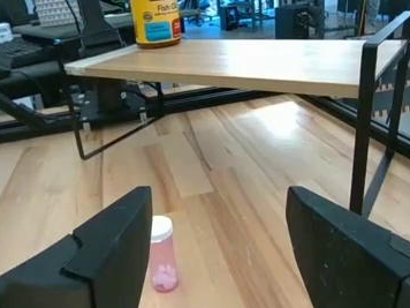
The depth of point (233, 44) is 514 millimeters.
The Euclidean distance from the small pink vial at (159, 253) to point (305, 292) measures 121 millimeters.
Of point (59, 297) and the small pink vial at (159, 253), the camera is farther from the small pink vial at (159, 253).
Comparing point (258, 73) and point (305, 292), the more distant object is point (258, 73).
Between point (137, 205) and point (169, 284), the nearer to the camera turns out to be point (137, 205).
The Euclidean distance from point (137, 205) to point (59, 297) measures 43 millimeters.
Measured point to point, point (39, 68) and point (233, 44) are 647 millimeters apart.
